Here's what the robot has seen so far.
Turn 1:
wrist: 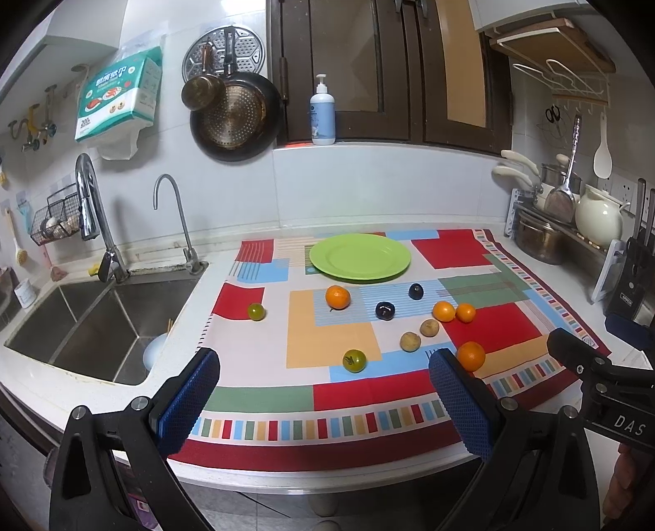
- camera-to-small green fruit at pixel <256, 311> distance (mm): 383
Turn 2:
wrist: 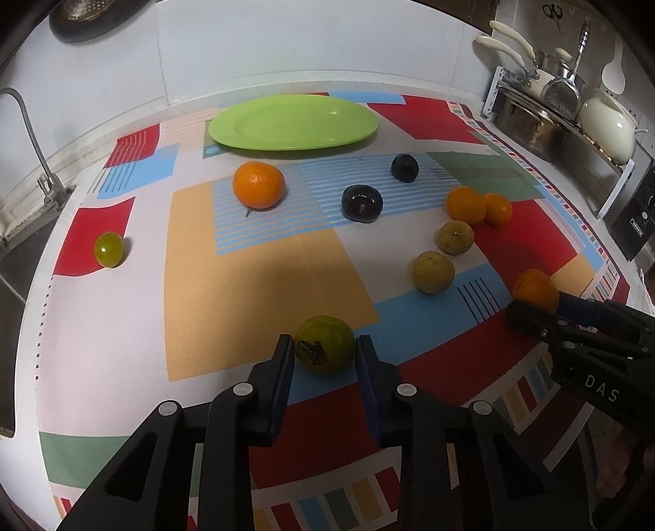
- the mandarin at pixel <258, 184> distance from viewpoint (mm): 170
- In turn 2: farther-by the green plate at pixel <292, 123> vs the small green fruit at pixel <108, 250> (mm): 161
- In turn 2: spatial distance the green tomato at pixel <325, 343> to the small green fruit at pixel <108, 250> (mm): 175
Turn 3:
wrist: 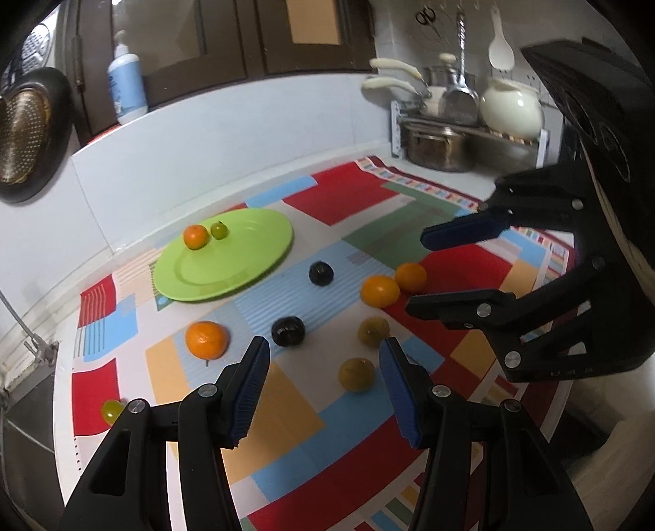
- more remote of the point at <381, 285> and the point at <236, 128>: point at <236, 128>
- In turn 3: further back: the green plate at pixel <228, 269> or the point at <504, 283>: green plate at pixel <228, 269>
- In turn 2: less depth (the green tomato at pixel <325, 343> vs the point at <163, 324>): green tomato at pixel <325, 343>
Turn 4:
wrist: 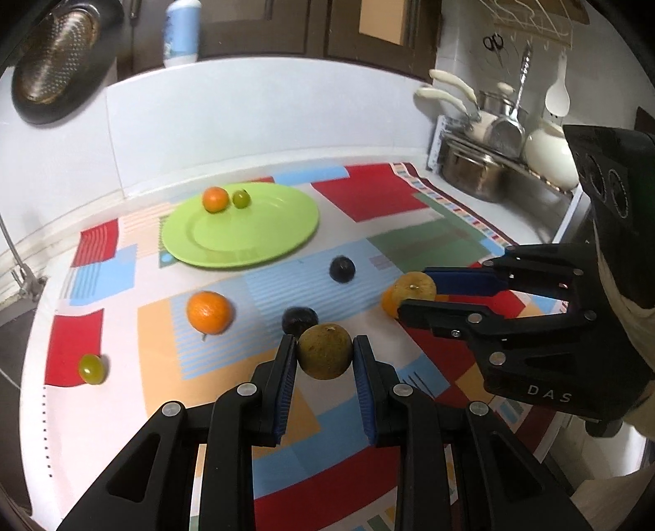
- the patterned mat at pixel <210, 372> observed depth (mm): 175
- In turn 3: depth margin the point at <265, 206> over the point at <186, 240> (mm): 106
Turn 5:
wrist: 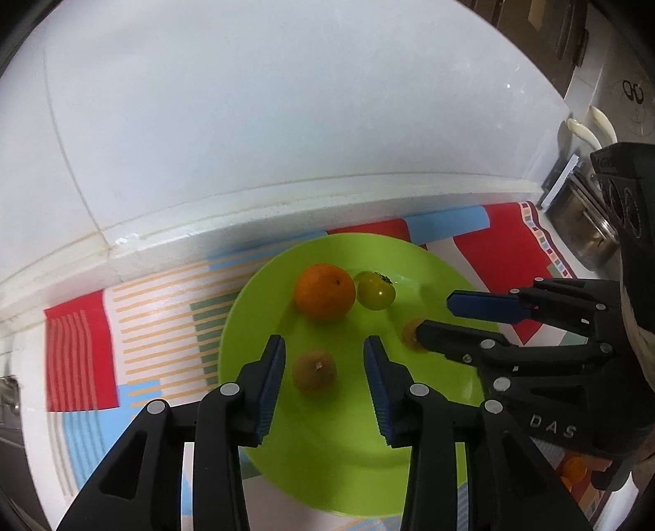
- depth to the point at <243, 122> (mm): 136
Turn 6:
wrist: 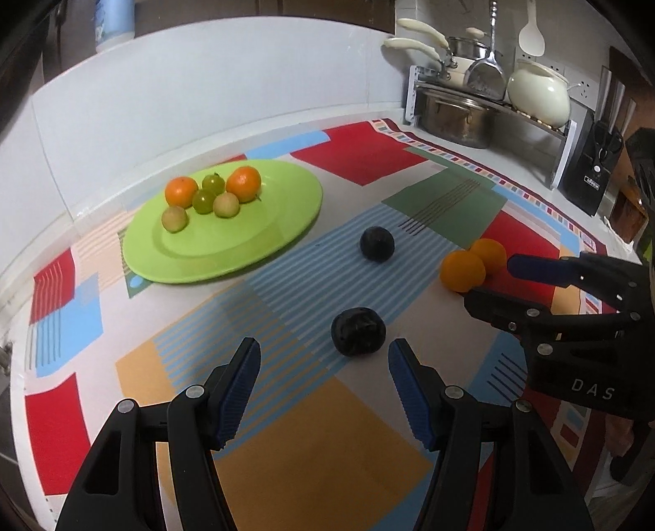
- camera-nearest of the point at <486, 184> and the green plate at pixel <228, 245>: green plate at pixel <228, 245>
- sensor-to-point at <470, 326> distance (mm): 156
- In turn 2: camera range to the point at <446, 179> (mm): 248
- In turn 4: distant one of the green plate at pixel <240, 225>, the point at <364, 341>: green plate at pixel <240, 225>
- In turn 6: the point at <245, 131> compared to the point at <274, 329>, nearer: point at <274, 329>
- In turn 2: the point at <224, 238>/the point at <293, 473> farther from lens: point at <224, 238>
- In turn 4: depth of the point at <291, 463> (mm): 130
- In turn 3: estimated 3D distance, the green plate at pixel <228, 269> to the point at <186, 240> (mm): 104
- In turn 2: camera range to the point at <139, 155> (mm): 263
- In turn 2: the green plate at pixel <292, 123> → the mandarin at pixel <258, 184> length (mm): 187
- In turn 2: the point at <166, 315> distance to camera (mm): 133
